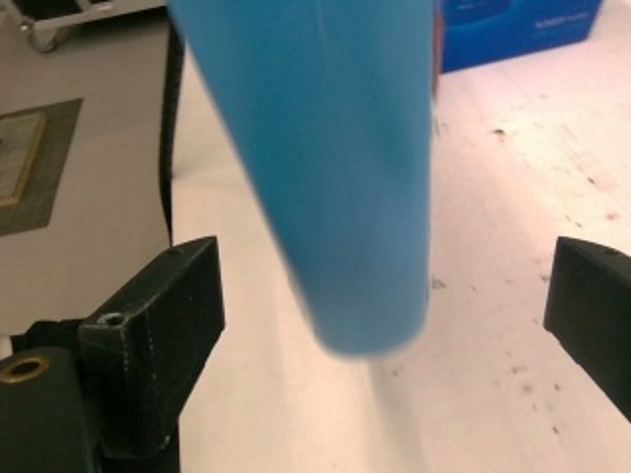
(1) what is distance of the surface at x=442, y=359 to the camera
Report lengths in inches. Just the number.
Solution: 9.1
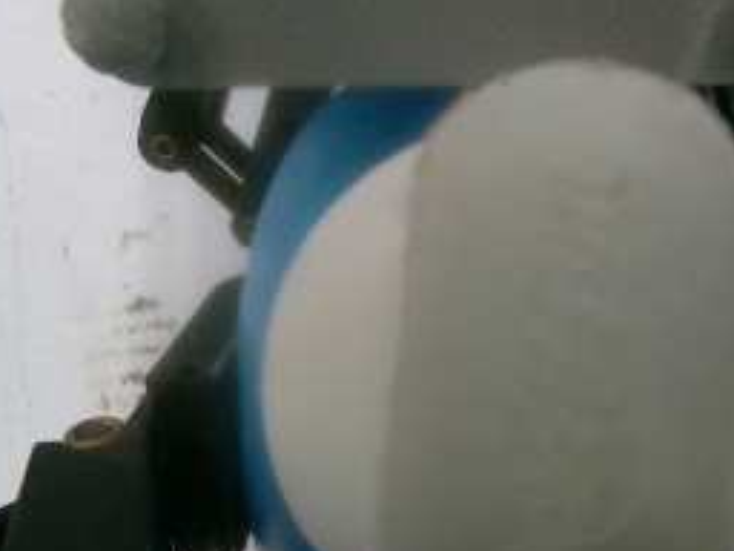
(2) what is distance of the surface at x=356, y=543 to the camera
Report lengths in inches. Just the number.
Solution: 2.5
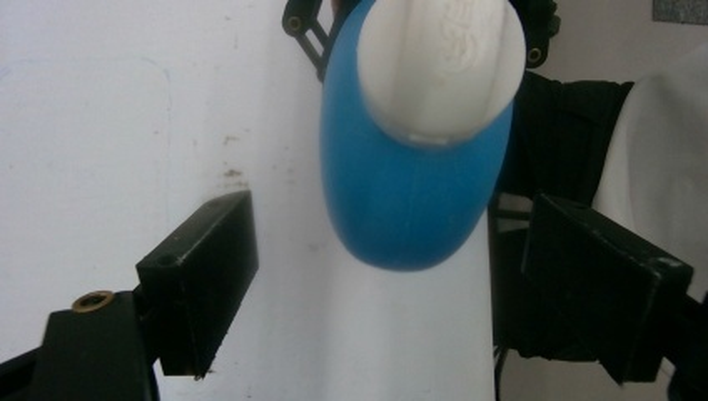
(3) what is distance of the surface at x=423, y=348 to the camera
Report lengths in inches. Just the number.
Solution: 12.8
